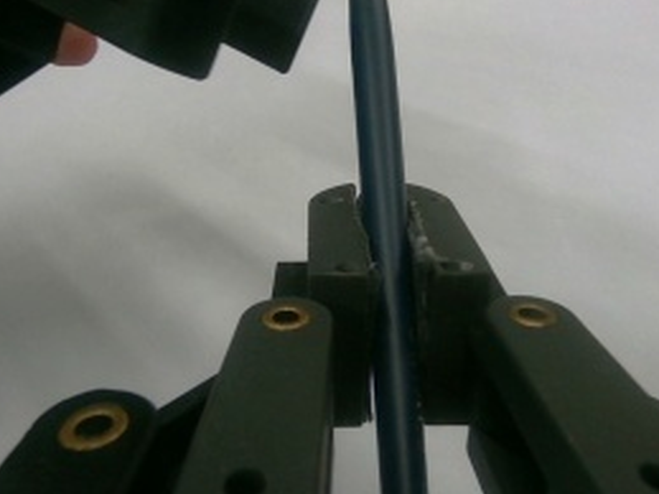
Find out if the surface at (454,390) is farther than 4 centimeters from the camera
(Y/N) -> Y
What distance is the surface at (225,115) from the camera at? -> ~29.6 centimeters
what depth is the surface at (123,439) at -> ~5.6 centimeters
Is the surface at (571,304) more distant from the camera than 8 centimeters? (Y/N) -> Y
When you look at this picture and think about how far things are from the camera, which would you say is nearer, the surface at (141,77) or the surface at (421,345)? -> The surface at (421,345)
